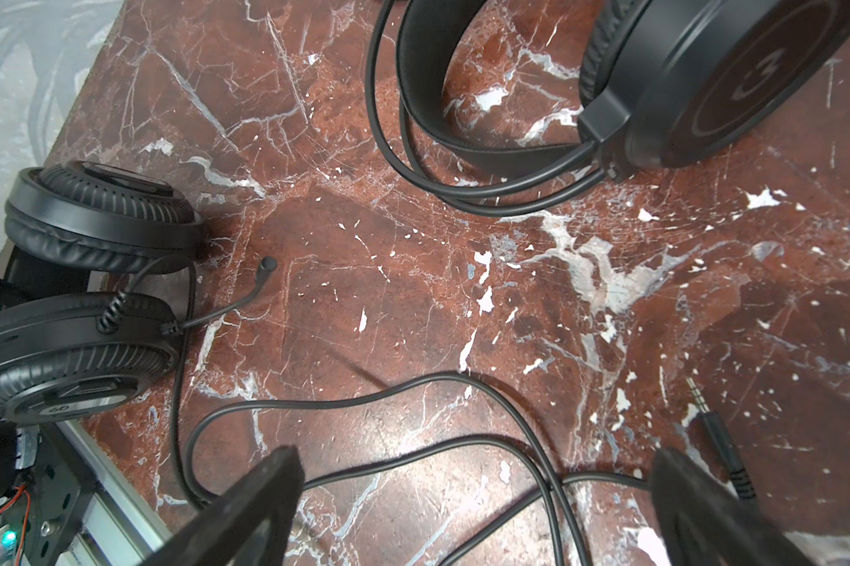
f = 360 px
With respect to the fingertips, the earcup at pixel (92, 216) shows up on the left side of the frame.
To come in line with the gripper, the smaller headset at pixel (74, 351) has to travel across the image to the right.
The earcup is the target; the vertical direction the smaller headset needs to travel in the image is up.
